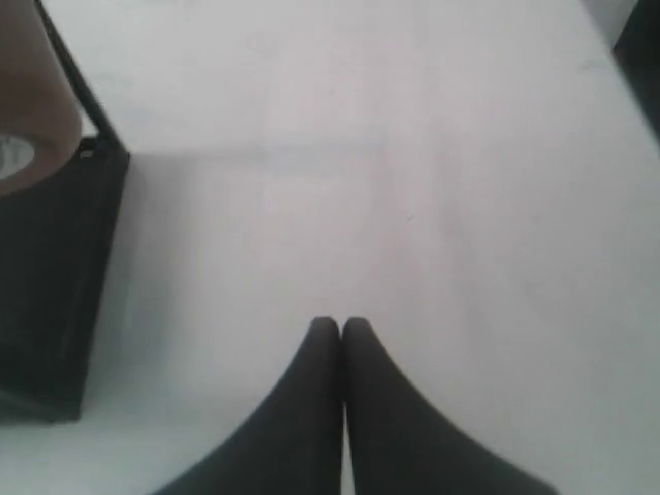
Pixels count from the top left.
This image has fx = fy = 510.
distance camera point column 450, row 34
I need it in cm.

Somewhere near 54.1 centimeters.

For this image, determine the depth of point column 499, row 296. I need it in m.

Approximately 0.362 meters.

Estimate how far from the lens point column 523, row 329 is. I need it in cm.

The camera is 34.7 centimeters from point column 523, row 329.

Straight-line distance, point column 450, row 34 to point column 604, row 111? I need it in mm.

I'd say 174 millimeters.

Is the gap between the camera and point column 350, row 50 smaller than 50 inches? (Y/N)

Y

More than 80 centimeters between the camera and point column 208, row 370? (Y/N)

N

